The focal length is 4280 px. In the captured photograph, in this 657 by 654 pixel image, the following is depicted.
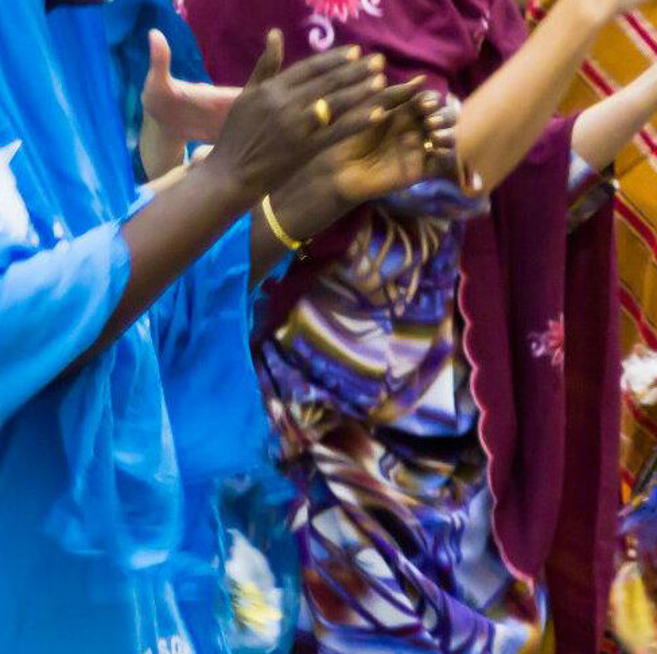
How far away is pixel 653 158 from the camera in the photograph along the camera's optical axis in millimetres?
6412

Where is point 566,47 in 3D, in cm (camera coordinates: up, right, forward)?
(34, 29, 523)

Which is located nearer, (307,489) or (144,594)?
(144,594)

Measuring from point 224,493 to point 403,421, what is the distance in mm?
566

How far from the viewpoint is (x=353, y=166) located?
15.4ft

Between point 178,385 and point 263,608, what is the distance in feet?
1.45

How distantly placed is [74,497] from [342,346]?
135cm

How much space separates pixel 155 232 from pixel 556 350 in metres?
1.69

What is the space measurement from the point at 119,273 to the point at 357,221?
4.84 feet

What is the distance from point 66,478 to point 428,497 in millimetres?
1374

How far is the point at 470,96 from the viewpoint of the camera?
554 cm

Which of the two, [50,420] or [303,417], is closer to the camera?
[50,420]

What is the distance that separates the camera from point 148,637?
437cm

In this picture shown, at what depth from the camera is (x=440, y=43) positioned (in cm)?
563

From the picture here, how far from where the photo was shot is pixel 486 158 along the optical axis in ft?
17.4

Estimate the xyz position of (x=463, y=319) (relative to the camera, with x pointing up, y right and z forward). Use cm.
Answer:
(1, 18, 563)

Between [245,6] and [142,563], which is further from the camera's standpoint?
[245,6]

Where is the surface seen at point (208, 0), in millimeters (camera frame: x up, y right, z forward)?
(439, -162, 5745)

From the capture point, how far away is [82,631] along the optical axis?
4.27 m

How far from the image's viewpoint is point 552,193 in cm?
571

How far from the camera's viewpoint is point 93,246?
13.3 feet
